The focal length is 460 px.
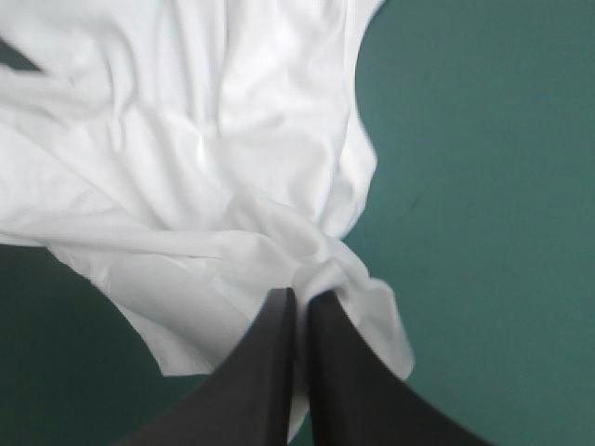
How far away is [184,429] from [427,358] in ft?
0.96

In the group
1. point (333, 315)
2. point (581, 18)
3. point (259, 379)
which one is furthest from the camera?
point (581, 18)

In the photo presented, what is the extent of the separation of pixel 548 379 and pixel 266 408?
0.32 meters

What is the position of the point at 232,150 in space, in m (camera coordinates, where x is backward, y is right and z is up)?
(-0.323, -0.045, 0.036)

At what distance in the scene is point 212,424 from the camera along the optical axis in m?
0.06

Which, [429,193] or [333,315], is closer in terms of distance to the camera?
[333,315]

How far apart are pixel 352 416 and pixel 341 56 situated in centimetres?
30.1

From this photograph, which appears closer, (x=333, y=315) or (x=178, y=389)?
(x=333, y=315)

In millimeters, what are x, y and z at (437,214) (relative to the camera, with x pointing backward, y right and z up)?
(-324, 99, -9)

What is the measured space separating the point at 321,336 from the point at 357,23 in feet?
0.95

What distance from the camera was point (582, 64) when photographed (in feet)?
1.04

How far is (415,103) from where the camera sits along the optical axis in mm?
325

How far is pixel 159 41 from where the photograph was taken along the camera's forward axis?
33.2cm

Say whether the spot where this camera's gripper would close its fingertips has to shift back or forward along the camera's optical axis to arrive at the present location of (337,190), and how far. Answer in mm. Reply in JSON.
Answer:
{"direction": "forward", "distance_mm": 202}

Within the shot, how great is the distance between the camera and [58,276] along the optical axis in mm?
337

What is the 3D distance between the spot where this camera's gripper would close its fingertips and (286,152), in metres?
0.21

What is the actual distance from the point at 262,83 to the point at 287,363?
269mm

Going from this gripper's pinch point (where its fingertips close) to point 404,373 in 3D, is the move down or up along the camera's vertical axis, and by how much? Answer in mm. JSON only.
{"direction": "down", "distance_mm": 87}

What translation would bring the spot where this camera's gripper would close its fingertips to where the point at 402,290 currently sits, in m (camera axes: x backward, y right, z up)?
(-0.202, 0.073, -0.031)

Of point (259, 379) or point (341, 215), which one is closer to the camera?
point (259, 379)

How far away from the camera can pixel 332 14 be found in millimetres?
335

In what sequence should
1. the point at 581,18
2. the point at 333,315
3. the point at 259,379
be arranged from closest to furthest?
the point at 259,379, the point at 333,315, the point at 581,18

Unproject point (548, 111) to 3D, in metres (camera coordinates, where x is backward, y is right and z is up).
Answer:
(-0.319, 0.174, 0.062)

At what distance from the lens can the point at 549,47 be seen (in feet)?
1.04

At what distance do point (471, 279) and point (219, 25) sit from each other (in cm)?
25.3

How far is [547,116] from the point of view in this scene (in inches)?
12.57

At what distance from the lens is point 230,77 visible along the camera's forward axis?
32.6 centimetres
